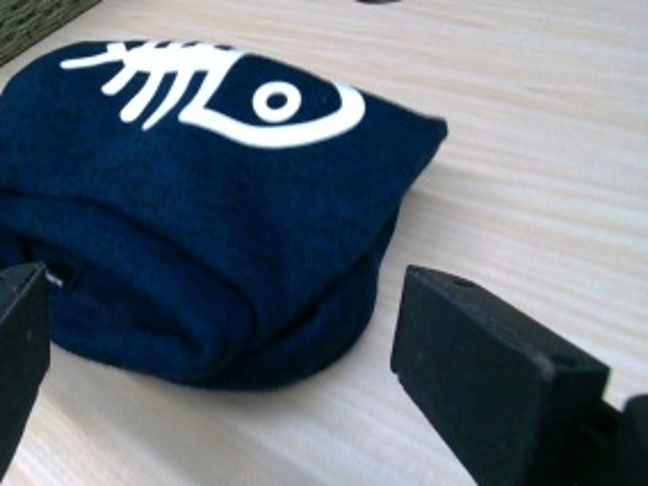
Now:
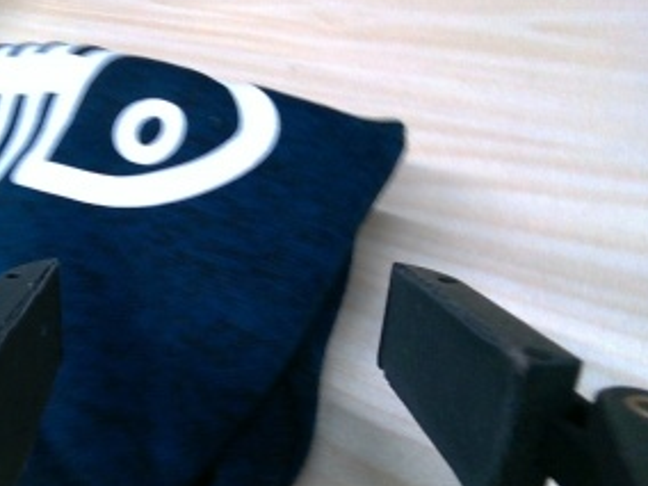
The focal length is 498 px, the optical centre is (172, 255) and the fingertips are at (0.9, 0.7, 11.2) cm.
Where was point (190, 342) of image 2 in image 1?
[304, 226]
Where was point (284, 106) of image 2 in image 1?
[368, 98]
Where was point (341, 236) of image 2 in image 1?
[408, 172]
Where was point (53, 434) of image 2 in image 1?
[218, 259]
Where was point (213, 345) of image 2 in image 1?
[322, 227]
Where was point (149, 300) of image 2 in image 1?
[275, 202]
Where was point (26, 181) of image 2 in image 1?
[191, 119]
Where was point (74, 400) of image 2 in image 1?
[233, 245]
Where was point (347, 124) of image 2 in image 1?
[411, 113]
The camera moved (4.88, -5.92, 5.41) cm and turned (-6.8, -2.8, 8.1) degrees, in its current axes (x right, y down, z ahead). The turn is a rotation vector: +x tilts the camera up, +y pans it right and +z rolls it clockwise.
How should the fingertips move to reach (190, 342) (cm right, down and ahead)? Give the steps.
Same point in image 1: (304, 226)
Lens distortion: small
With the camera's turn undone = (304, 226) rotated by (6.8, 2.8, -8.1) degrees = (323, 145)
Shift in y = 145 - 342 = -197 px
Pixels from centre = 145 - 255 = -110 px
Depth = (focal length * move down - pixels from centre * move ahead) / shift = (498 * (-5.92) - (-110) * 5.41) / (-197) = (-2948.16 - (-595.1)) / (-197) = -2353.06 / (-197) = 11.9 cm
Right of the camera = (x - centre x) * depth / focal length = (190 - 172) * 11.9 / 498 = 0.4 cm
Down from the camera = (y - centre y) * depth / focal length = (342 - 255) * 11.9 / 498 = 2.1 cm
Offset = (right, down, depth) - fingertips = (0.4, 2.1, 11.9) - (0.9, 0.7, 11.2) = (-0.5, 1.4, 0.7) cm
Would closing now pinch that exact spot? maybe
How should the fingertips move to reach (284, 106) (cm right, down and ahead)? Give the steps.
Same point in image 1: (368, 98)
Lens distortion: small
With the camera's turn undone = (368, 98) rotated by (6.8, 2.8, -8.1) degrees = (377, -4)
Shift in y = -4 - 106 = -110 px
Pixels from centre = -4 - 255 = -259 px
Depth = (focal length * move down - pixels from centre * move ahead) / shift = (498 * (-5.92) - (-259) * 5.41) / (-110) = (-2948.16 - (-1401.19)) / (-110) = -1546.97 / (-110) = 14.1 cm
Right of the camera = (x - centre x) * depth / focal length = (284 - 172) * 14.1 / 498 = 3.2 cm
Down from the camera = (y - centre y) * depth / focal length = (106 - 255) * 14.1 / 498 = -4.2 cm
Offset = (right, down, depth) - fingertips = (3.2, -4.2, 14.1) - (0.9, 0.7, 11.2) = (2.3, -4.9, 2.9) cm
Would closing now pinch that exact spot? no
